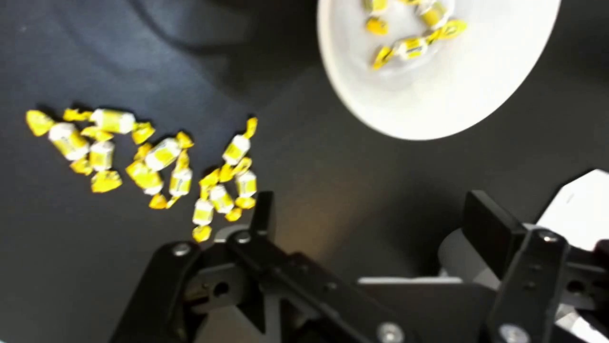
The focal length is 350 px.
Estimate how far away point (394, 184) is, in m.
0.37
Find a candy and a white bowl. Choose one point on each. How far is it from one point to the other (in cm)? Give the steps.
Candy: at (102, 148), depth ≈ 26.0 cm
White bowl: at (419, 100), depth ≈ 27.8 cm
Gap in the image plane ≈ 24.5 cm
Depth gap = 27.8 - 26.0 = 1.8 cm
Straight-line distance = √(gap in the image plane² + depth gap²) = √(24.5² + 1.8²) = 24.6 cm
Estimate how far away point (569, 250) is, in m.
0.11
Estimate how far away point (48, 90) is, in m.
0.24
